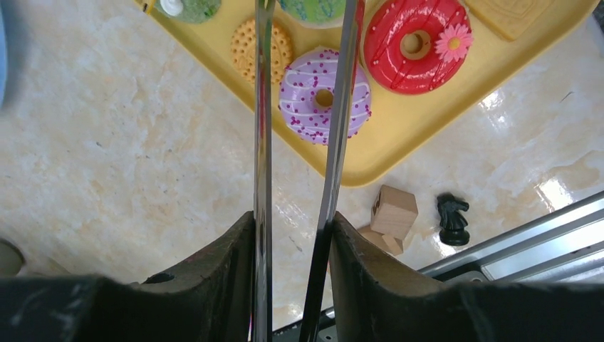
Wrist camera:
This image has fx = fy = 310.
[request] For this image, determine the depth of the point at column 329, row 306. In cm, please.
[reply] 35.9
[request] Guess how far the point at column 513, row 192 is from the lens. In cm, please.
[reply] 25.1
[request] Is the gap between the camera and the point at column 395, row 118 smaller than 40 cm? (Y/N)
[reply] Y
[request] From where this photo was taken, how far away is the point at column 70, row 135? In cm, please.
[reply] 32.1
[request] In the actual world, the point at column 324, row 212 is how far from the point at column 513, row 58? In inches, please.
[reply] 7.1
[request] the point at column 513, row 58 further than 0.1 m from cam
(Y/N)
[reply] Y
